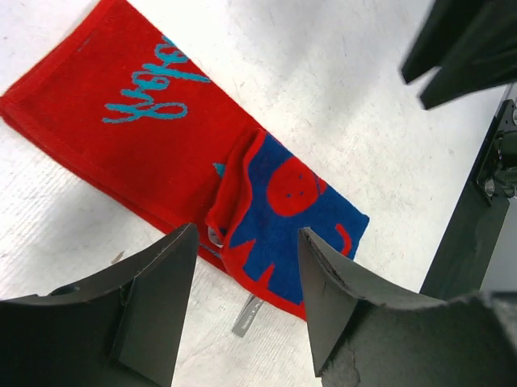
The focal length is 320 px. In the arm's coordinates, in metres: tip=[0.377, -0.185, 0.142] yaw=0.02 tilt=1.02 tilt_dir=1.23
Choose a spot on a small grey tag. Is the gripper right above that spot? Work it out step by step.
Small grey tag: pixel (244, 317)
Where the gripper would land: (174, 222)
Error right in the image ≈ 0.067 m
Error up in the image ≈ -0.088 m
Image right, in the arm's axes = (cos(yaw), sin(yaw)) = (cos(0.02), sin(0.02)) = (1.000, 0.020)
Image up, in the arm's axes = (-sin(yaw), cos(yaw)) = (-0.020, 1.000)
Move = error right · image right + error up · image up = 0.067 · (1.000, 0.020) + (-0.088) · (-0.020, 1.000) = (0.069, -0.087) m
Goal = tip + move = (0.377, -0.185) + (0.069, -0.087) = (0.446, -0.272) m
Distance to move = √(0.069² + (-0.087)²) = 0.111 m
Lined up (within 0.02 m)? 0.111 ≥ 0.02, so no
